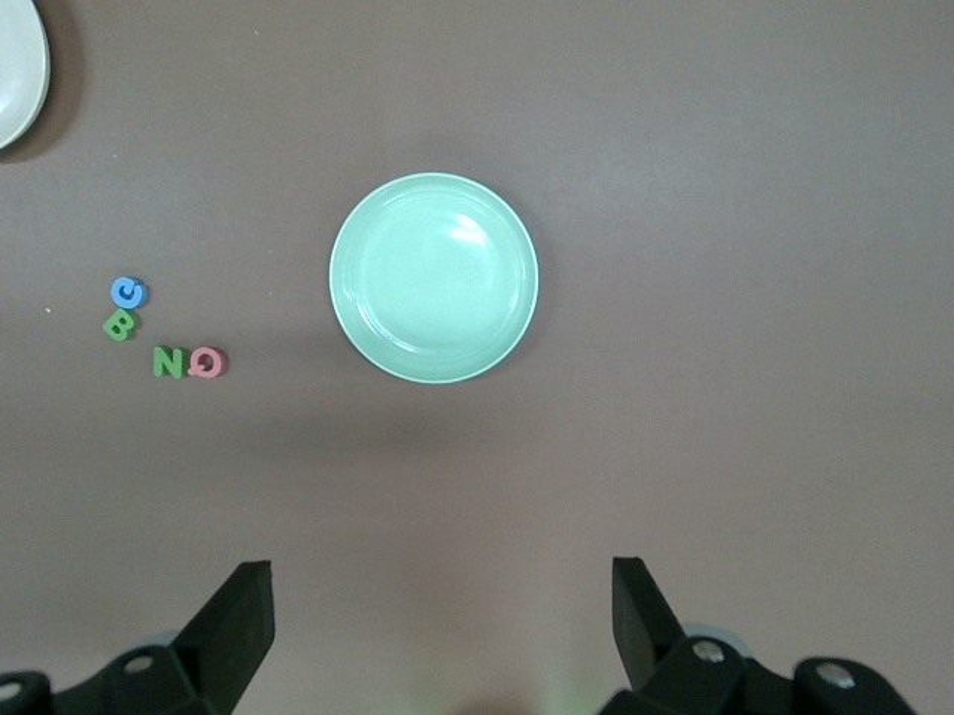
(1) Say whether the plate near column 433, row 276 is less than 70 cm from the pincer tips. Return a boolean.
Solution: true
